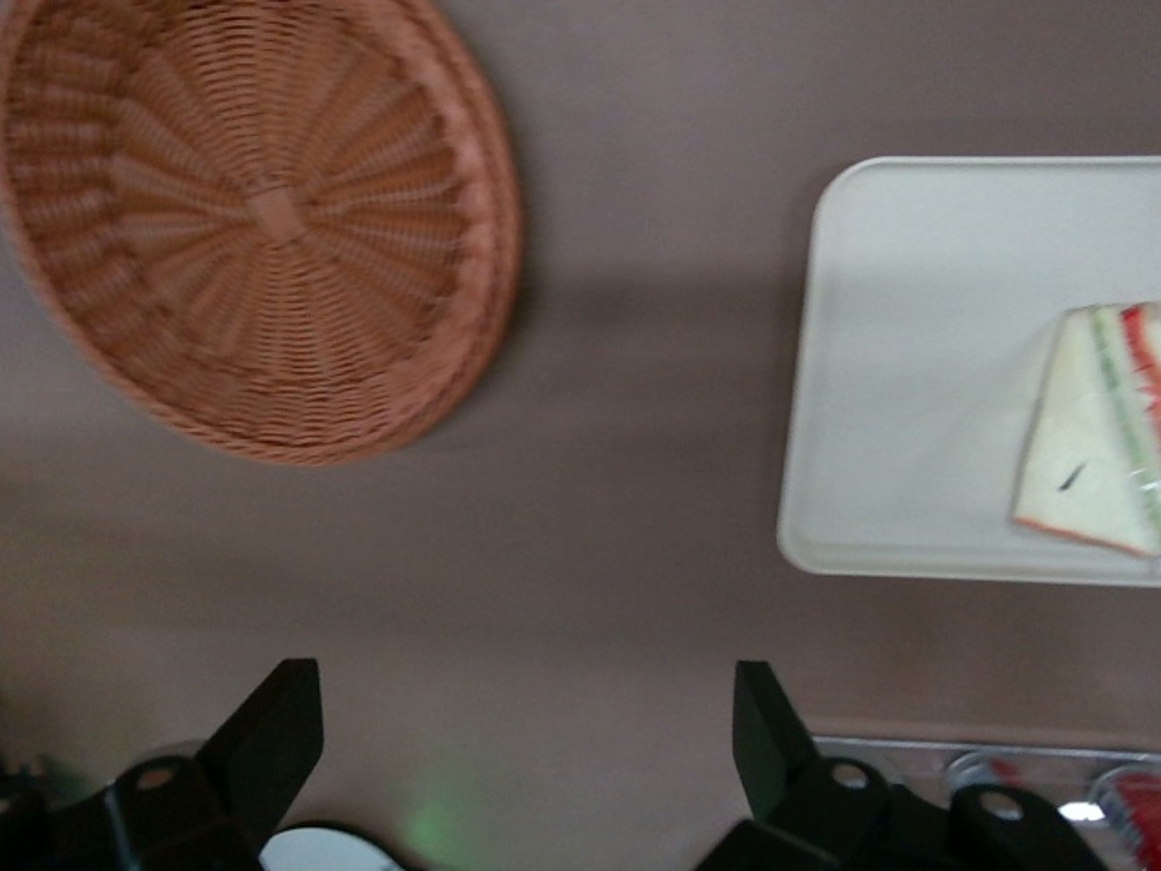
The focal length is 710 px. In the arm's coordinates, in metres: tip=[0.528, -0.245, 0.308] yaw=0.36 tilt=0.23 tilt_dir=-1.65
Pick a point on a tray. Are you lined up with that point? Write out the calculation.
Tray: at (949, 264)
Where the gripper would land: (609, 354)
Gap right in the image ≈ 0.198 m
Gap up in the image ≈ 0.058 m
Image right, in the arm's axes = (cos(yaw), sin(yaw)) = (cos(0.36), sin(0.36)) = (0.936, 0.352)
Image up, in the arm's axes = (-sin(yaw), cos(yaw)) = (-0.352, 0.936)
Move = gap right × image right + gap up × image up = 0.198 × (0.936, 0.352) + 0.058 × (-0.352, 0.936) = (0.165, 0.124) m
New position = tip + move = (0.528, -0.245) + (0.165, 0.124) = (0.693, -0.121) m
Length of the move = √(0.165² + 0.124²) = 0.206 m
Lined up (within 0.02 m)? 0.206 ≥ 0.02, so no
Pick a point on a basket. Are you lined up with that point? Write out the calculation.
Basket: at (263, 204)
Where the gripper would land: (609, 354)
Gap right in the image ≈ -0.205 m
Gap up in the image ≈ 0.092 m
Image right, in the arm's axes = (cos(yaw), sin(yaw)) = (cos(0.36), sin(0.36)) = (0.936, 0.352)
Image up, in the arm's axes = (-sin(yaw), cos(yaw)) = (-0.352, 0.936)
Move = gap right × image right + gap up × image up = -0.205 × (0.936, 0.352) + 0.092 × (-0.352, 0.936) = (-0.224, 0.014) m
New position = tip + move = (0.528, -0.245) + (-0.224, 0.014) = (0.304, -0.231) m
Length of the move = √((-0.224)² + 0.014²) = 0.224 m
Lined up (within 0.02 m)? 0.224 ≥ 0.02, so no
